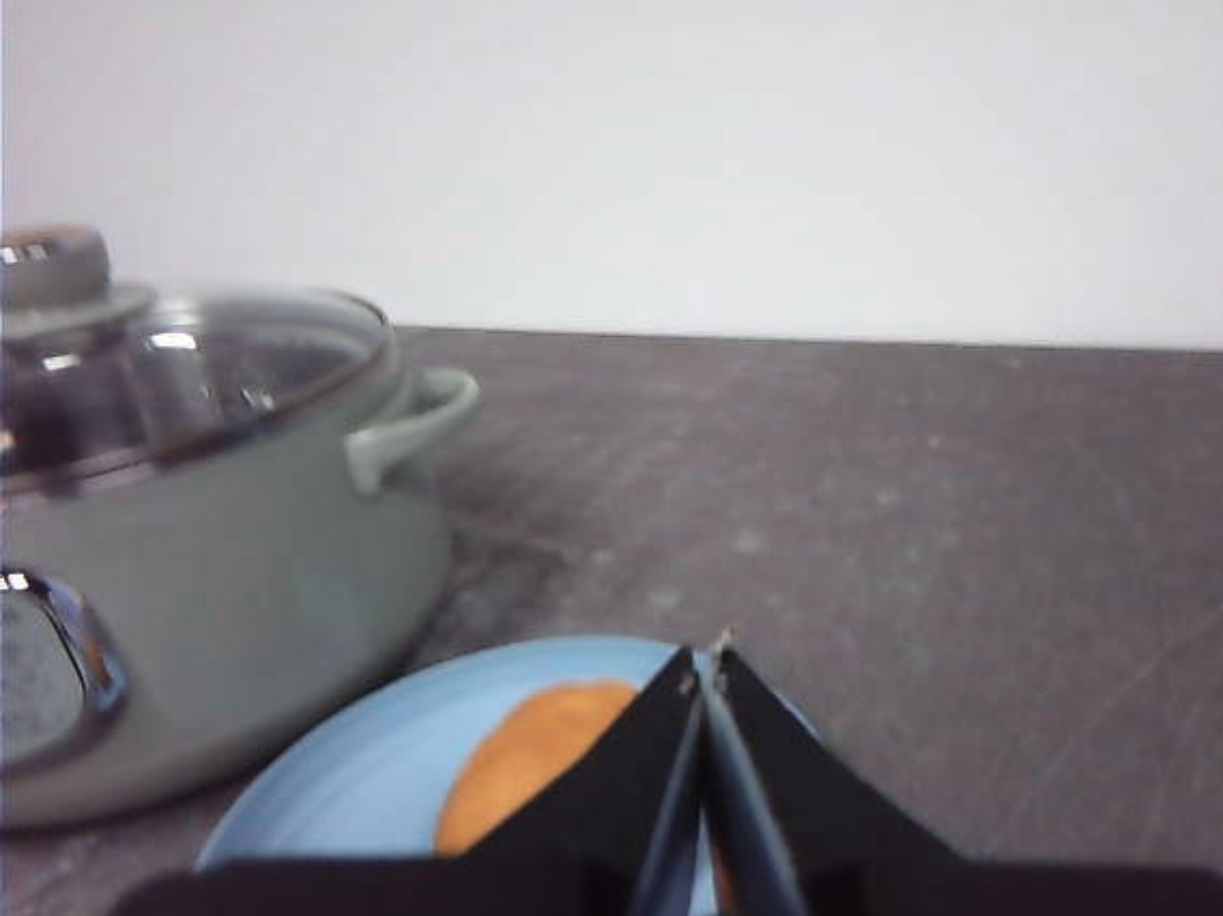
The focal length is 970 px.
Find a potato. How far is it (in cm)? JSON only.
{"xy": [540, 753], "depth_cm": 28.0}
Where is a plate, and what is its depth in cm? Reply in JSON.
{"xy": [368, 779], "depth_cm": 34.8}
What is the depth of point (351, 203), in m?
0.893
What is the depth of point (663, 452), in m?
0.619
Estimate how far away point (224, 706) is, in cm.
33.3
